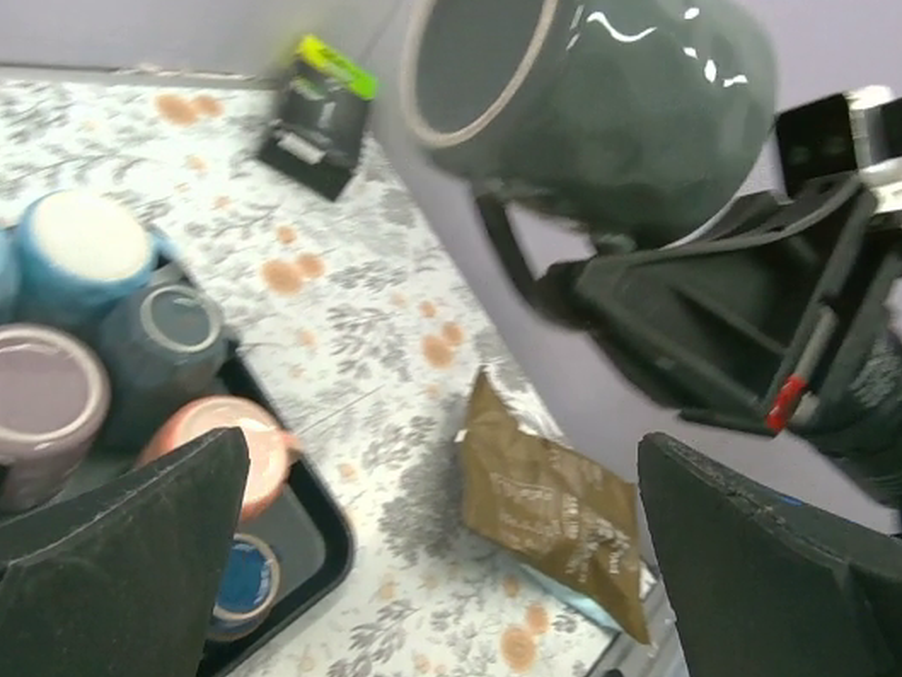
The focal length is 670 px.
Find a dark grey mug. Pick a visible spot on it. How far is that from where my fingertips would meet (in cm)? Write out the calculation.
Where the fingertips would meet: pixel (440, 447), depth ≈ 14.9 cm
Dark grey mug: pixel (590, 86), depth ≈ 16.9 cm
Ahead = object depth - fingertip depth = 16.9 - 14.9 = 2.0 cm
Right of the fingertips ≈ 3.8 cm
Down from the fingertips ≈ -8.9 cm
Total distance = √(ahead² + right² + down²) = √(2.0² + 3.8² + (-8.9)²) = 9.9 cm
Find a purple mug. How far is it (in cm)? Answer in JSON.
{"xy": [19, 401], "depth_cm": 36.1}
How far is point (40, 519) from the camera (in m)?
0.093
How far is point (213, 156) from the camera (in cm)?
65.8
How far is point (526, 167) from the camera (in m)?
0.188
